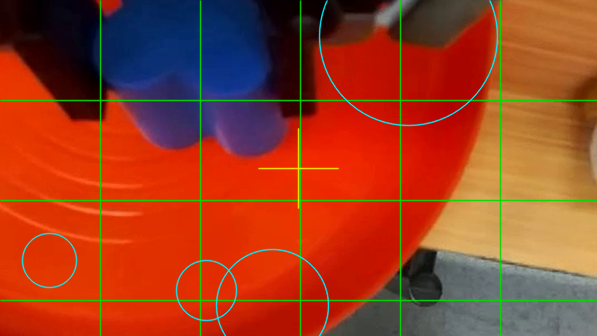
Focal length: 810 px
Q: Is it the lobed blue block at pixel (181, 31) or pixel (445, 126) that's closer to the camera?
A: the lobed blue block at pixel (181, 31)
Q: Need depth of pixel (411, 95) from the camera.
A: 208 mm
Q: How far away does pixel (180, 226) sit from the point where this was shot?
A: 202 mm
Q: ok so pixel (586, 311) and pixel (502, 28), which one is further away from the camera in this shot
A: pixel (586, 311)
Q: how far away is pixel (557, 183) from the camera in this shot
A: 215 mm
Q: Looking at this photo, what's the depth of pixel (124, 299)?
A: 200 mm
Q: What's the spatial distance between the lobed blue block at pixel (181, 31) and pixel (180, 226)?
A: 63 mm
